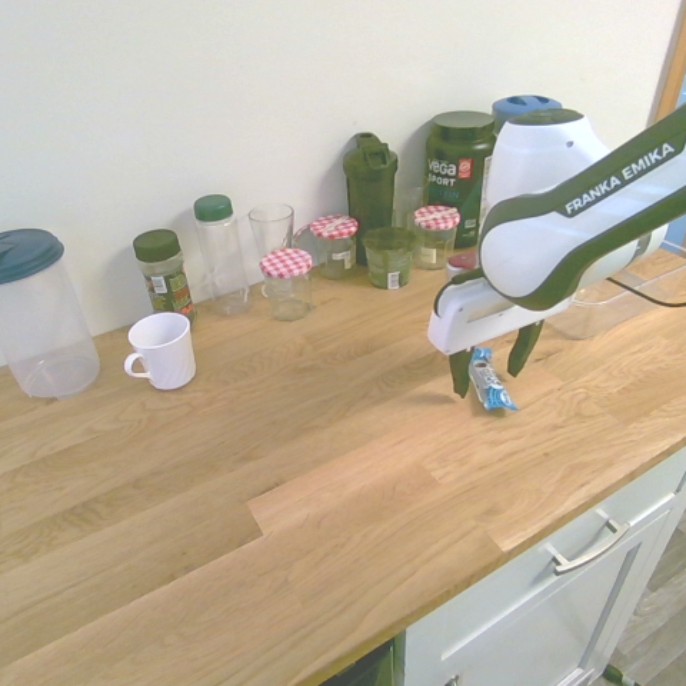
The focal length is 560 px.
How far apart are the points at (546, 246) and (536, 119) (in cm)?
15.5
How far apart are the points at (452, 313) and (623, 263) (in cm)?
17.7
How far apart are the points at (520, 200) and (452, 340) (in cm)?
21.1
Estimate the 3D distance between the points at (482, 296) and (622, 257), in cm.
16.1
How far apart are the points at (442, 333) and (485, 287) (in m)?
0.068
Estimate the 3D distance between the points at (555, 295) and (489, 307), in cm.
17.8
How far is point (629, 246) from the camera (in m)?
0.474
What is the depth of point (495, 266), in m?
0.477
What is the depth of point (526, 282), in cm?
46.0
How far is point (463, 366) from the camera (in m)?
0.685
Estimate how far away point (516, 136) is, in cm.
52.5
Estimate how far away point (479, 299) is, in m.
0.614
